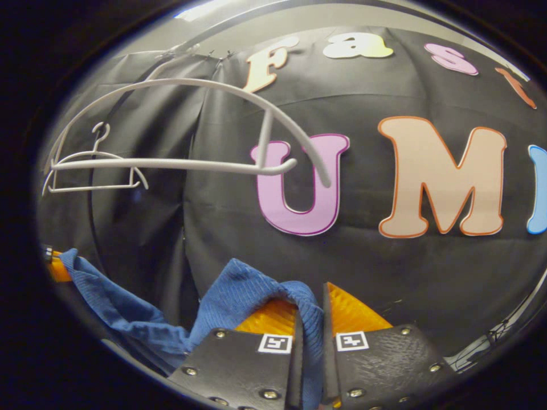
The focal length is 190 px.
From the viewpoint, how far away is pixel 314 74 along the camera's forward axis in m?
0.419

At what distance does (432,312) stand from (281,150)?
2.266 feet

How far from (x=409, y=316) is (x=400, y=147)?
0.519m

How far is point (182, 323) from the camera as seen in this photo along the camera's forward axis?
65.4 cm

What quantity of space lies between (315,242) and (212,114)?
691 mm

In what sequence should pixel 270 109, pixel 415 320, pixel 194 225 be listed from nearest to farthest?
pixel 270 109, pixel 415 320, pixel 194 225

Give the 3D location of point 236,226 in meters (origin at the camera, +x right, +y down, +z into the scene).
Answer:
(-0.126, 0.079, 0.595)

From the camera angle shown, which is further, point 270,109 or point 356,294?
point 356,294

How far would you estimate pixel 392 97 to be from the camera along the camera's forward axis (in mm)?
305

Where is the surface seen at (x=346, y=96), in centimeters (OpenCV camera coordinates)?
(17.2, -32.9, 37.2)

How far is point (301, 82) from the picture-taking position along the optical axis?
1.455 ft

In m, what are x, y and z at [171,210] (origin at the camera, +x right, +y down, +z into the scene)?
(-0.436, 0.022, 0.684)

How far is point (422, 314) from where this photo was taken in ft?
0.945

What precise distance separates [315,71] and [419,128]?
1.243ft

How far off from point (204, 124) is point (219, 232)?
0.497m

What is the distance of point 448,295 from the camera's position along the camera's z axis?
0.251 metres

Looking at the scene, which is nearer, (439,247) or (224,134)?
(439,247)

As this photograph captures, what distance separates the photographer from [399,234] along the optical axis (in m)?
0.337

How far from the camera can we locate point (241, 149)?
22.70 inches

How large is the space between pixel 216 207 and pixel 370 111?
58.9cm

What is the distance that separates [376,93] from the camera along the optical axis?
12.81 inches

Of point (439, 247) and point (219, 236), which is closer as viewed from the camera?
point (439, 247)

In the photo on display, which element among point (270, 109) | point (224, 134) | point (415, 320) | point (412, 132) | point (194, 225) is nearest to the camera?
point (270, 109)
